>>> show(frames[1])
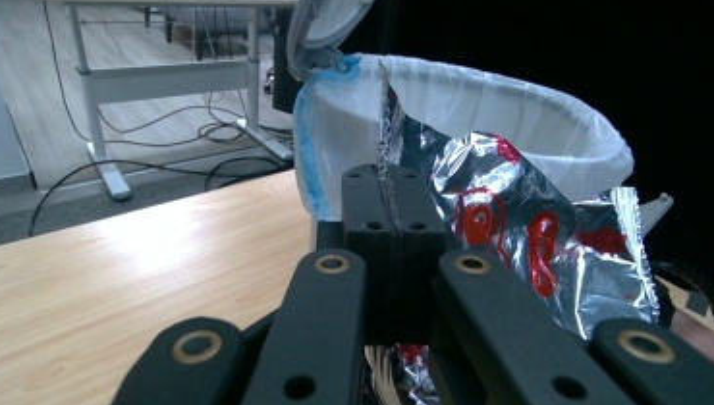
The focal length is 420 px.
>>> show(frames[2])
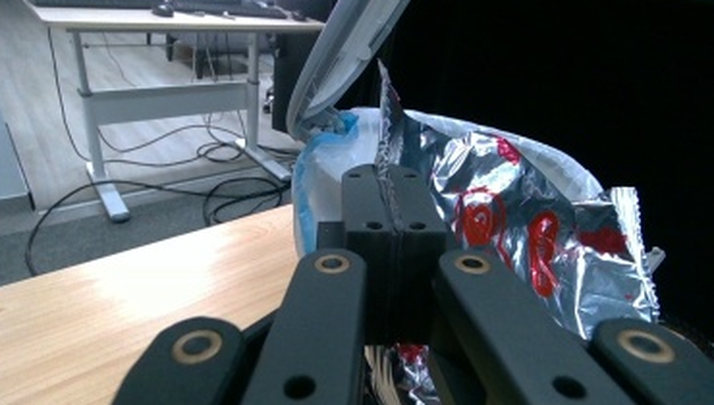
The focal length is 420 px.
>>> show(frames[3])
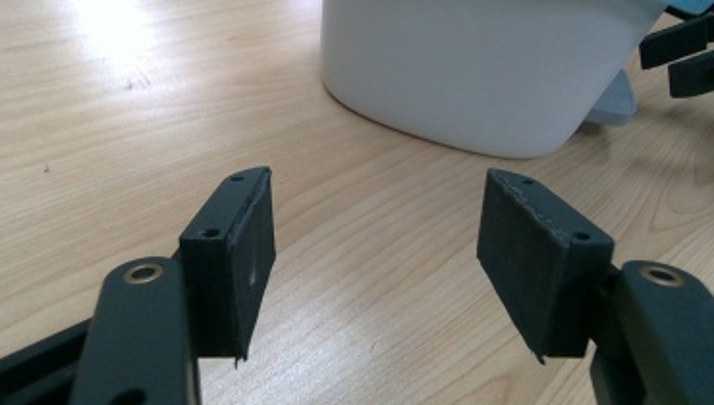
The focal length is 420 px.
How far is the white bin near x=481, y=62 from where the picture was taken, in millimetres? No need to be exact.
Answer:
about 219 mm
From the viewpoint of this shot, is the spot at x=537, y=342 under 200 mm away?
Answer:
yes
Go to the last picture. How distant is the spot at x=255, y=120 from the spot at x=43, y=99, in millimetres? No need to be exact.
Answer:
about 124 mm
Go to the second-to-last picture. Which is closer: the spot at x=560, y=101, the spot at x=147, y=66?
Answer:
the spot at x=560, y=101
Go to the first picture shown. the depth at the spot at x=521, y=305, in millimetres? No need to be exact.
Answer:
about 67 mm
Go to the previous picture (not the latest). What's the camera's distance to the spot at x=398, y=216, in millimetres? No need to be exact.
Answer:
about 94 mm
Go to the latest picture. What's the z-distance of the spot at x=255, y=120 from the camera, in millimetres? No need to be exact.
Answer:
about 255 mm
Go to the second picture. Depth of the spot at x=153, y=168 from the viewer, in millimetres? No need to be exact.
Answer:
about 1992 mm
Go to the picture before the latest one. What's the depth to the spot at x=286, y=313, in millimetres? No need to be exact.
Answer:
about 64 mm
